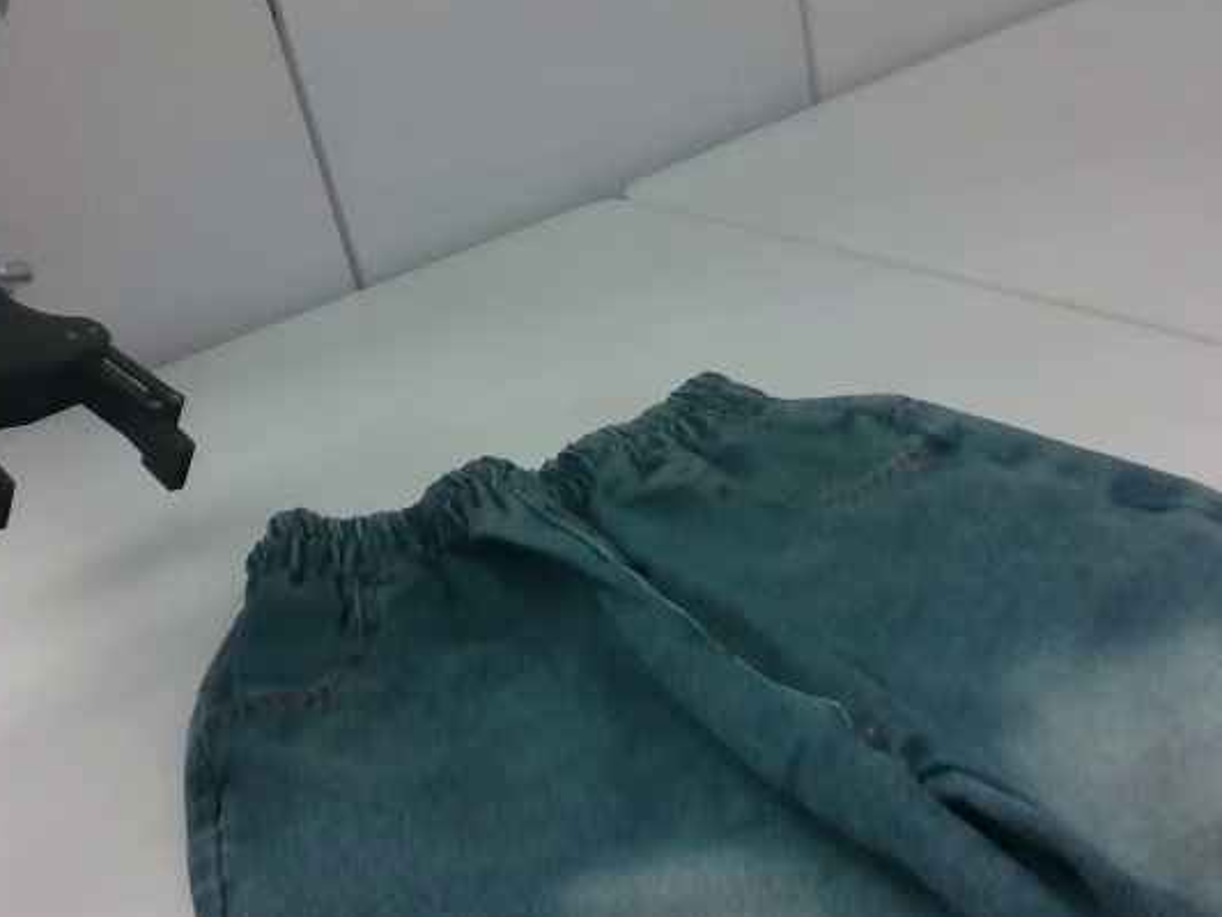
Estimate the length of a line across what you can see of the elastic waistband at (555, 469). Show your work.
True size ≈ 24.7 cm
Opposite edges: (248, 571), (770, 399)
Size in pixels = √((770 − 248)² + (571 − 399)²) = 550 px
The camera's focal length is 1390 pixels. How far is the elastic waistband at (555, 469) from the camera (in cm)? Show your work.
Depth = focal length × true size / size in pixels = 1390 × 24.7 / 550 = 62.4 cm
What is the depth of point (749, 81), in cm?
105.8
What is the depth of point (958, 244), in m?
0.759
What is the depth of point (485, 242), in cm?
99.5
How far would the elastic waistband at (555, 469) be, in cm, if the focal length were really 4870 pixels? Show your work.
Depth = focal length × true size / size in pixels = 4870 × 24.7 / 550 = 218.7 cm
